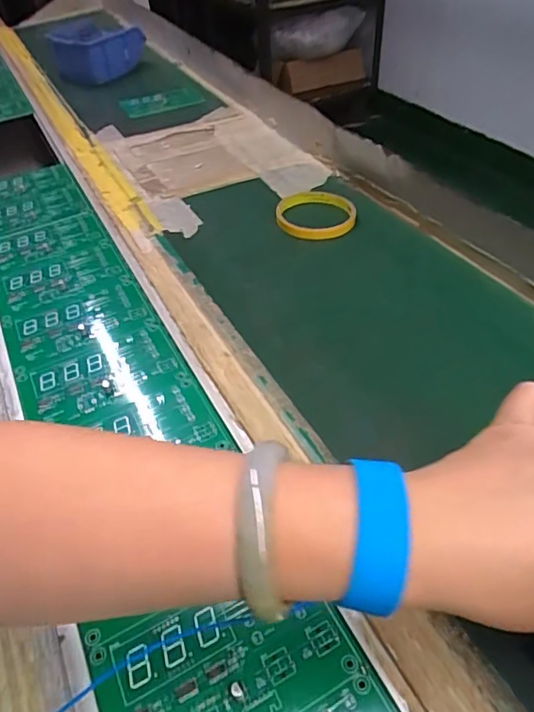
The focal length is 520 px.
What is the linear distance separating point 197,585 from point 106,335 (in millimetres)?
294

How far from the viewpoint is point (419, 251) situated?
19.88 inches

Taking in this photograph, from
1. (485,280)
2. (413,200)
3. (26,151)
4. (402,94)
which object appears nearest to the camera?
(485,280)

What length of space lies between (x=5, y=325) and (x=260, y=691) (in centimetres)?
37.0

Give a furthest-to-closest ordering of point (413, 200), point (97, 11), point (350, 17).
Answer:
point (350, 17)
point (97, 11)
point (413, 200)

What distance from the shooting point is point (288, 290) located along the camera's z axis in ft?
1.55

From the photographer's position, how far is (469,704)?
0.768 ft

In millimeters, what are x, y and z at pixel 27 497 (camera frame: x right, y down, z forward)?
(-86, 51, 187)

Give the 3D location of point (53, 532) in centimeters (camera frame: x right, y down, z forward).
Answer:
(-7.7, 6.3, 18.7)

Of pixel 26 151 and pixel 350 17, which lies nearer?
pixel 26 151

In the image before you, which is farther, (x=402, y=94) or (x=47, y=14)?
(x=402, y=94)

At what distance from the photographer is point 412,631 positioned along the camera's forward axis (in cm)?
25.6

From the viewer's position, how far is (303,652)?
0.26m

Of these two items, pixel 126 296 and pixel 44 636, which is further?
pixel 126 296

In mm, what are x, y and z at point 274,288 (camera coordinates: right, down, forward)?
(7, -61, 475)

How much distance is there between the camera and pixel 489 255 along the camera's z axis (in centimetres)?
45.7

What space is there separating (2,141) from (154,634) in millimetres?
952

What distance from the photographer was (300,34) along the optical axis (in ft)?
7.58

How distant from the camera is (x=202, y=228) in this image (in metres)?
0.56

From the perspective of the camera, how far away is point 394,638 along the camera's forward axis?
10.09 inches

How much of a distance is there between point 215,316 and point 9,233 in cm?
31.5

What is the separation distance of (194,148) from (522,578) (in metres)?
0.67

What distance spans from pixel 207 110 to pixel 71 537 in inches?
30.89
